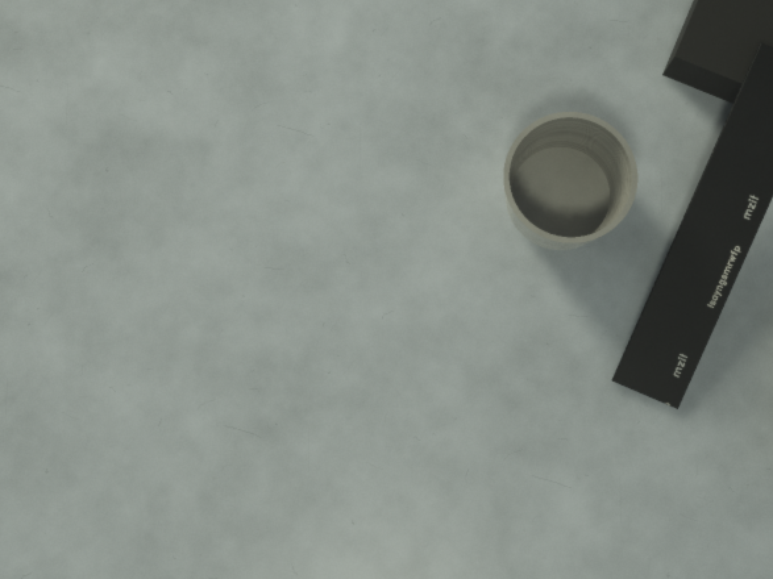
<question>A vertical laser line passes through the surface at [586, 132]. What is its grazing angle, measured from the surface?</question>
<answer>4 degrees</answer>
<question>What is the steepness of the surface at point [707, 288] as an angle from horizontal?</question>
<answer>11 degrees</answer>
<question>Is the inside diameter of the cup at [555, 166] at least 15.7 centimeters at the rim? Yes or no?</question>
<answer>no</answer>
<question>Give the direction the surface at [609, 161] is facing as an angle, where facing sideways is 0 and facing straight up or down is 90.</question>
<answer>4 degrees</answer>
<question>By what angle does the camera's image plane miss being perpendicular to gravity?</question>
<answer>7 degrees</answer>
